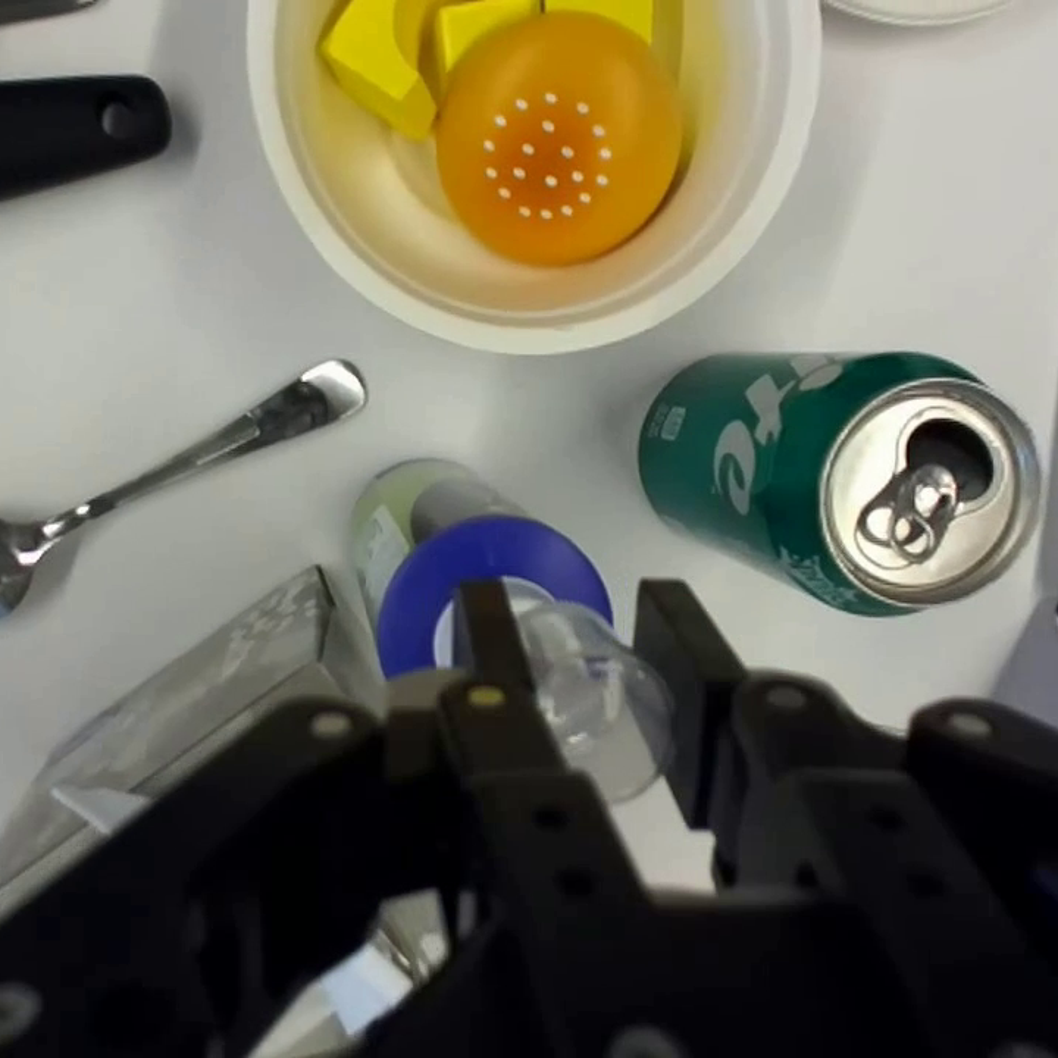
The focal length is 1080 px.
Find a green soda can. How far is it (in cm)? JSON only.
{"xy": [845, 468], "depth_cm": 25.1}
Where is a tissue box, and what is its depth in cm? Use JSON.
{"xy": [290, 651], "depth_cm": 26.2}
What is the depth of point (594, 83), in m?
0.30
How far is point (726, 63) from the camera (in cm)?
31.5
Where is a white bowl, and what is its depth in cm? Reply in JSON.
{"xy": [356, 174], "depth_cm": 32.7}
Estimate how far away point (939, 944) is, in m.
0.08
